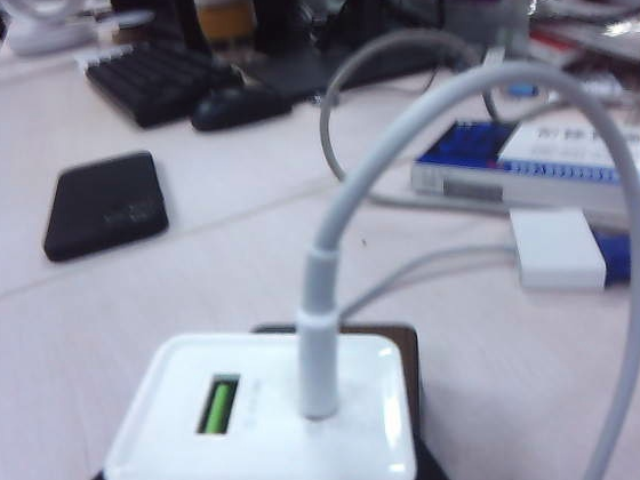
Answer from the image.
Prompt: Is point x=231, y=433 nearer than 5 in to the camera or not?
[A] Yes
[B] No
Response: A

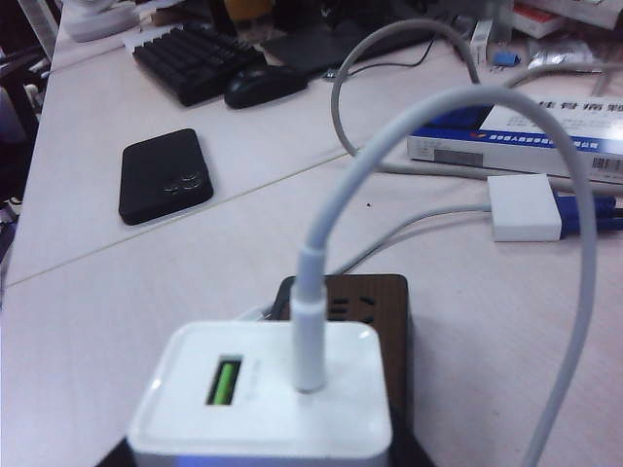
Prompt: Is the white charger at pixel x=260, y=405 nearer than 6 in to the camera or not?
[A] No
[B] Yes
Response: B

